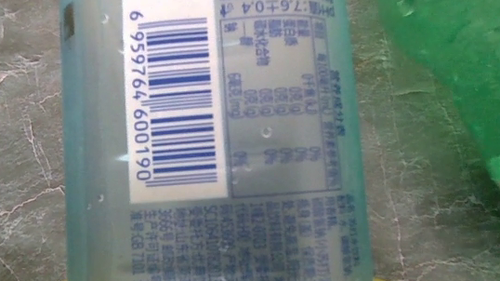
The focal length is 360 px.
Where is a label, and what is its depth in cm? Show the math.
Pixel: (212, 213)
Endpoints: (65, 169), (361, 155)
Size in the image = sqrt((361 - 65)**2 + (169 - 155)**2) = 296 px
Physical size ~ 5.0 cm
Distance from the camera = focal length * physical size / size in the image = 360 * 5.0 / 296 = 6.1 cm
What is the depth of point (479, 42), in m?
0.108
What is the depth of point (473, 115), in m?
0.105
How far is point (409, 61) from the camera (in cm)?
10.9
